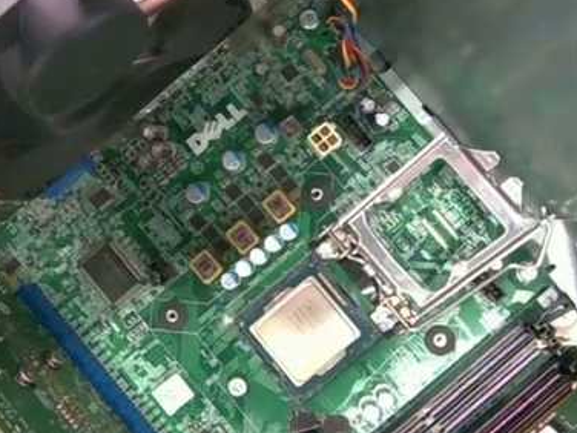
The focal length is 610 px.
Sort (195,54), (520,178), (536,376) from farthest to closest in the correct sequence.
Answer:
(536,376)
(520,178)
(195,54)

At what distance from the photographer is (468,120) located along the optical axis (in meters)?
0.217

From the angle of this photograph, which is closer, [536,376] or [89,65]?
[89,65]

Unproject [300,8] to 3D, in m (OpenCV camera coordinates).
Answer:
(0.005, -0.084, 0.243)

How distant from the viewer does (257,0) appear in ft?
0.705

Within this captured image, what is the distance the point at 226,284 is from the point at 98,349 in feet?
0.194

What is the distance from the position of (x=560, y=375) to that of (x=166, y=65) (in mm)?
185

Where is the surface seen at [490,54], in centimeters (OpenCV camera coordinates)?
(5.6, -4.5, 16.6)

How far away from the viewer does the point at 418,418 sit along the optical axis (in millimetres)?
237

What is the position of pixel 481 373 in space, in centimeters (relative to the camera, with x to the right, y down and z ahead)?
(7.5, 6.1, 23.7)

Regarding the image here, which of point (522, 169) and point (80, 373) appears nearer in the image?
point (522, 169)

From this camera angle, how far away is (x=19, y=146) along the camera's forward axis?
173mm

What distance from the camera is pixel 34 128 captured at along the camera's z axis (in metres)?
0.171

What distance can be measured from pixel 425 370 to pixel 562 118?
121 millimetres

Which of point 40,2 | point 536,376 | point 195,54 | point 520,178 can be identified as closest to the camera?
point 40,2

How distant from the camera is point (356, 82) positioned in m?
0.241

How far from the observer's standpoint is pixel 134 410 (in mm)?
241

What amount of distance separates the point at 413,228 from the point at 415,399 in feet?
0.221

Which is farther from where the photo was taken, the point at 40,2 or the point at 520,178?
the point at 520,178

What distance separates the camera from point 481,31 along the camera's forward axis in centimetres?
16.0

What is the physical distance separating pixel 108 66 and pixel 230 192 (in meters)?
0.097

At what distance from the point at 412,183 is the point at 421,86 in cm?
3.8

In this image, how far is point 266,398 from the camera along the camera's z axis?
0.242 metres
